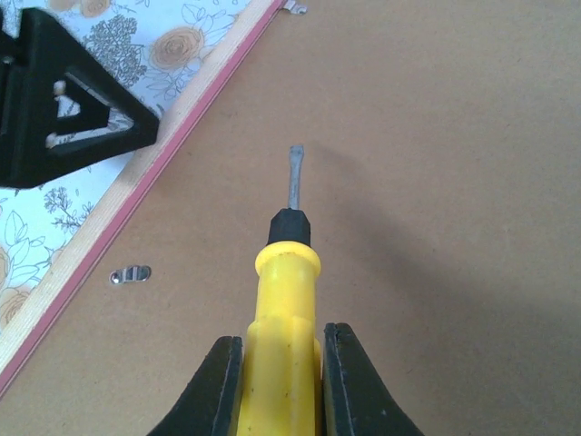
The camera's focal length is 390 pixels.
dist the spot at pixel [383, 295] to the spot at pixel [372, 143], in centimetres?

7.7 cm

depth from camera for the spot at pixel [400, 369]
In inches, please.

6.2 in

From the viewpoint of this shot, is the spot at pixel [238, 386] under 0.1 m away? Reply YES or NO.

YES

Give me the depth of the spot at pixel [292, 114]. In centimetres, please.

21.5 cm

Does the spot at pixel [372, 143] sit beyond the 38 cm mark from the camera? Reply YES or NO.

NO

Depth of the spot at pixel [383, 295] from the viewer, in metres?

0.170 m

